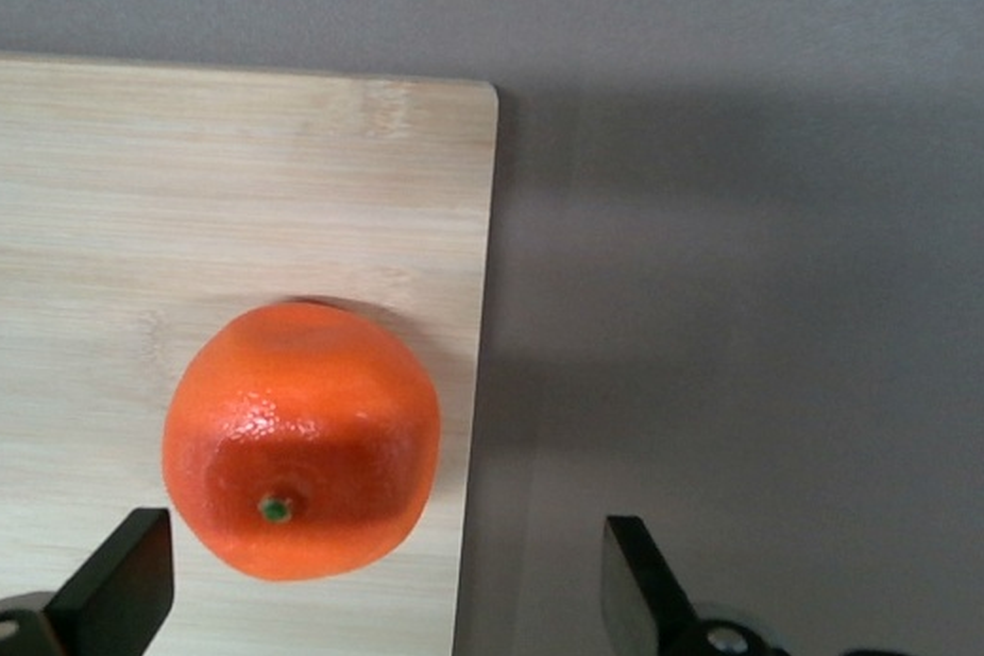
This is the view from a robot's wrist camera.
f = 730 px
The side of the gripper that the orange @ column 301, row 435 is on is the left.
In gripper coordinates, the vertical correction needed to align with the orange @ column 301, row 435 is 0.9 inches up.
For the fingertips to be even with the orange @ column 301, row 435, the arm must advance 0.7 inches.
